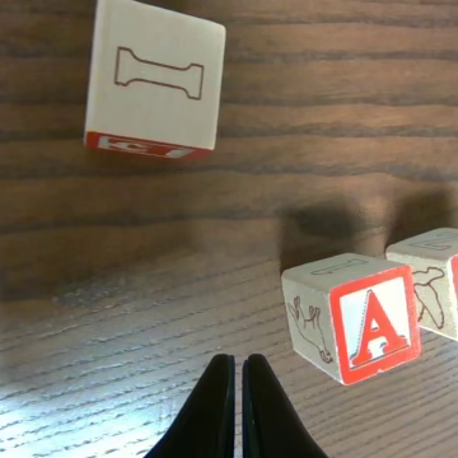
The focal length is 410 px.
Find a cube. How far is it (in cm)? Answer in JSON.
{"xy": [158, 46], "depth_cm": 9.3}
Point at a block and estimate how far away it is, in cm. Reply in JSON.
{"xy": [347, 291], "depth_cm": 11.5}
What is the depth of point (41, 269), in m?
0.115
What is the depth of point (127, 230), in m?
0.123
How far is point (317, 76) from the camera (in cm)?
14.2
